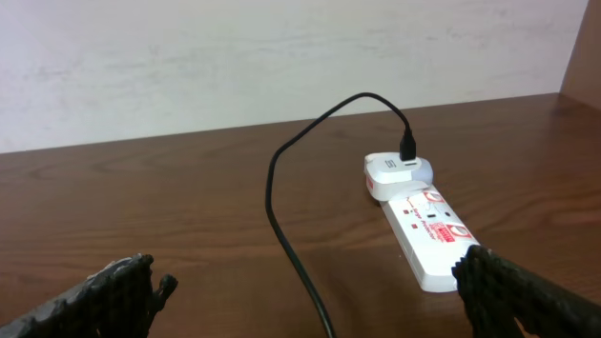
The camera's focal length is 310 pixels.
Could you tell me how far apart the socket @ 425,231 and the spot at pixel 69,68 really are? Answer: about 0.631 metres
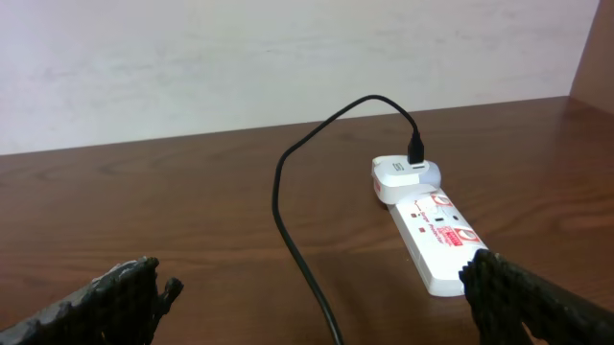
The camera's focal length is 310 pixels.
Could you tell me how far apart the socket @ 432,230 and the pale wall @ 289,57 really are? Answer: about 0.401 metres
